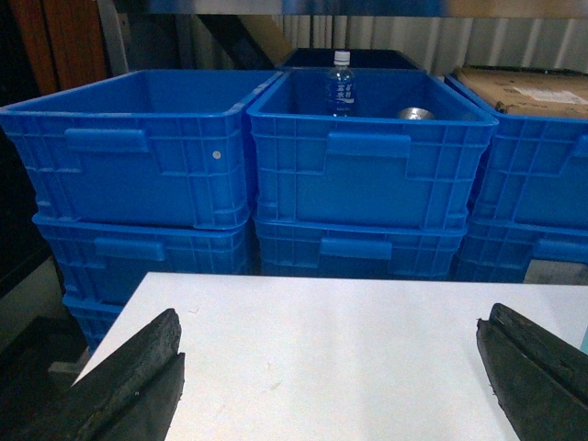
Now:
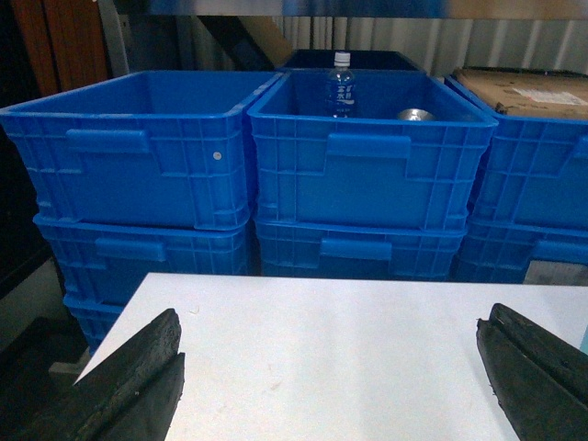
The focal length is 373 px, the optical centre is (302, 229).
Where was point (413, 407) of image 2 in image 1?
[413, 407]
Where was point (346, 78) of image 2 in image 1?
[346, 77]
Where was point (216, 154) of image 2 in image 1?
[215, 153]
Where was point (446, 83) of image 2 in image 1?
[446, 82]
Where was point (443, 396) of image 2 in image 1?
[443, 396]
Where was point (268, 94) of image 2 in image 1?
[268, 92]
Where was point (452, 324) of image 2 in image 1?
[452, 324]
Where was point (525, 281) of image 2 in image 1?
[525, 280]
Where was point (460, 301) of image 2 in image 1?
[460, 301]
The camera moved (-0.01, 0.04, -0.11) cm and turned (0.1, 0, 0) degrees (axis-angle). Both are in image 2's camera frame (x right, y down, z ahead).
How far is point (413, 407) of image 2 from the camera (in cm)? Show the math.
Match in image 1: (413, 407)
Lens distortion: small
With the camera's turn undone = (413, 407) rotated by (-0.1, 0, 0) degrees = (413, 408)
Shift in y = 408 - 407 = 1 px, too small to triangulate
Depth: about 35.4 cm
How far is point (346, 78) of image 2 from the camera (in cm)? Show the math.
Match in image 1: (346, 77)
Lens distortion: small
With the camera's turn undone = (346, 77) rotated by (-0.1, 0, 0) degrees = (346, 78)
Shift in x = 346 - 346 = 0 px, too small to triangulate
Depth: about 74.5 cm
